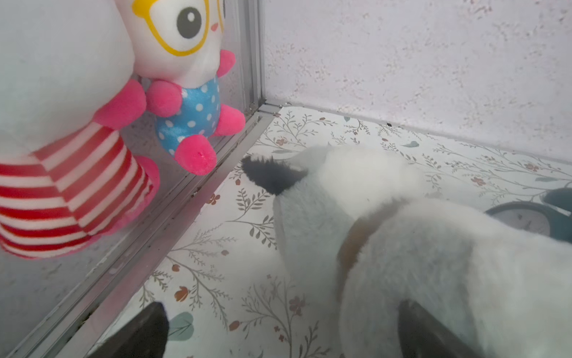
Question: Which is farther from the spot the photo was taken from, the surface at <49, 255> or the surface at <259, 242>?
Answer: It would be the surface at <259, 242>.

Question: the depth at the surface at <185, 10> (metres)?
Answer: Roughly 0.168m.

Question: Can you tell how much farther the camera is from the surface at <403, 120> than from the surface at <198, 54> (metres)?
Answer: The surface at <403, 120> is 0.209m farther back.

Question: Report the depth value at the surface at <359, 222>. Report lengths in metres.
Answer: The depth is 0.130m.

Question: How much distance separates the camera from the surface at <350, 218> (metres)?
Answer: 0.133m from the camera.

